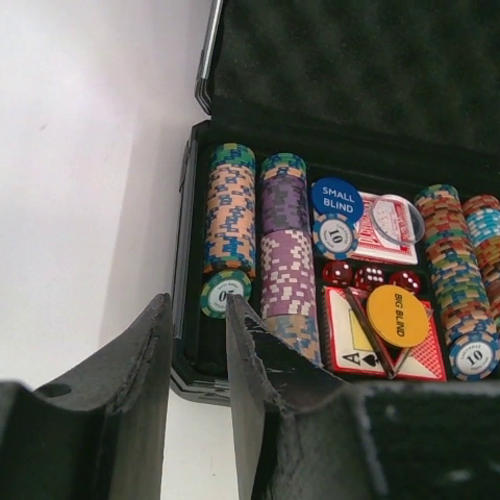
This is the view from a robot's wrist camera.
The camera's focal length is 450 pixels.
Say how far the tool tip is from the yellow button at pixel column 395, row 309.
Options: 8.9 in | 4.5 in
Answer:
8.9 in
Say how far the tool tip is from the blue poker chip at pixel column 334, row 193.
Options: 1.2 in | 2.5 in | 5.2 in | 10.5 in
Answer:
10.5 in
